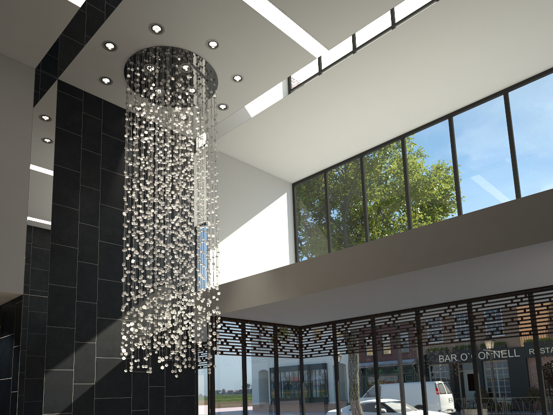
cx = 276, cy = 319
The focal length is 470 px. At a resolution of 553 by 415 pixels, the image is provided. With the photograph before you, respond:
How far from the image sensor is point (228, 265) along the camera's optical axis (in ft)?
27.7

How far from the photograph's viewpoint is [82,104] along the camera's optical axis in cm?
677

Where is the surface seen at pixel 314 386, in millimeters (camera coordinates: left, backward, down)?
(-751, -9180, 1324)

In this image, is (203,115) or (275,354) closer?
(203,115)

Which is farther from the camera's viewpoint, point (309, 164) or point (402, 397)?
point (309, 164)

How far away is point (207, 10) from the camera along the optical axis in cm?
548

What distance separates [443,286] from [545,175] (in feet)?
7.57

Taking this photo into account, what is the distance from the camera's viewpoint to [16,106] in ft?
20.0

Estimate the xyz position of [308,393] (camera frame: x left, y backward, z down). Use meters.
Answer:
(-0.64, -9.27, 1.47)

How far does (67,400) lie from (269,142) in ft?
18.0

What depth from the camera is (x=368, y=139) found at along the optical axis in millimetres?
8424

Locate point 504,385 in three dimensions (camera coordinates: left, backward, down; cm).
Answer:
(-331, -675, 96)

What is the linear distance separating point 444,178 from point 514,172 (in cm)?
110

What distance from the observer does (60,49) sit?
19.7 feet

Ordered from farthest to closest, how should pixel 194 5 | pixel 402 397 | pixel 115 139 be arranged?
pixel 402 397
pixel 115 139
pixel 194 5

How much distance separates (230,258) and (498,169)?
459 centimetres

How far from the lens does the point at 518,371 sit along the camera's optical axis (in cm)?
664

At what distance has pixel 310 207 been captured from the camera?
968 cm

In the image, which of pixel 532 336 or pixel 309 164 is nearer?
pixel 532 336

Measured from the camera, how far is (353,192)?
8.94 m

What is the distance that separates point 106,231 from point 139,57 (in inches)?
93.2

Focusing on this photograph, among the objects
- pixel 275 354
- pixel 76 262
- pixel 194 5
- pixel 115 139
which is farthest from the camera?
pixel 275 354

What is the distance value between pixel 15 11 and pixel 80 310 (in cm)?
360
